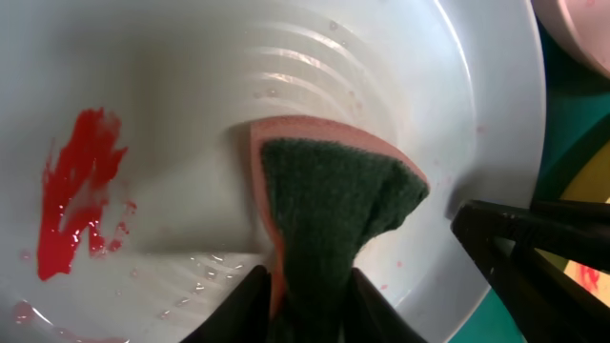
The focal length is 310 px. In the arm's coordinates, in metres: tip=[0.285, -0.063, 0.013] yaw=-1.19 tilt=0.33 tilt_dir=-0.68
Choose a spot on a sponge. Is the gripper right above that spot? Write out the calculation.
Sponge: pixel (339, 186)
Where the gripper would land: (302, 281)
Offset right in the image ≈ 0.008 m
Offset up in the image ≈ 0.033 m
Image right, in the arm's axes = (cos(yaw), sin(yaw)) = (cos(-1.19), sin(-1.19)) = (0.372, -0.928)
Image up, in the arm's axes = (-sin(yaw), cos(yaw)) = (0.928, 0.372)
Move = offset right × image right + offset up × image up = 0.008 × (0.372, -0.928) + 0.033 × (0.928, 0.372) = (0.034, 0.005) m
New position = tip + move = (0.285, -0.063) + (0.034, 0.005) = (0.319, -0.058) m
Length of the move = √(0.034² + 0.005²) = 0.034 m
Lined up (within 0.02 m)? 0.034 ≥ 0.02, so no
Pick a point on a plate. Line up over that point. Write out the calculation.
Plate: pixel (417, 70)
Where the gripper would land: (302, 281)
Offset right in the image ≈ 0.045 m
Offset up in the image ≈ 0.063 m
Image right, in the arm's axes = (cos(yaw), sin(yaw)) = (cos(-1.19), sin(-1.19)) = (0.372, -0.928)
Image up, in the arm's axes = (-sin(yaw), cos(yaw)) = (0.928, 0.372)
Move = offset right × image right + offset up × image up = 0.045 × (0.372, -0.928) + 0.063 × (0.928, 0.372) = (0.075, -0.018) m
New position = tip + move = (0.285, -0.063) + (0.075, -0.018) = (0.360, -0.081) m
Length of the move = √(0.075² + (-0.018)²) = 0.077 m
Lined up already (within 0.02 m)? 0.077 ≥ 0.02, so no
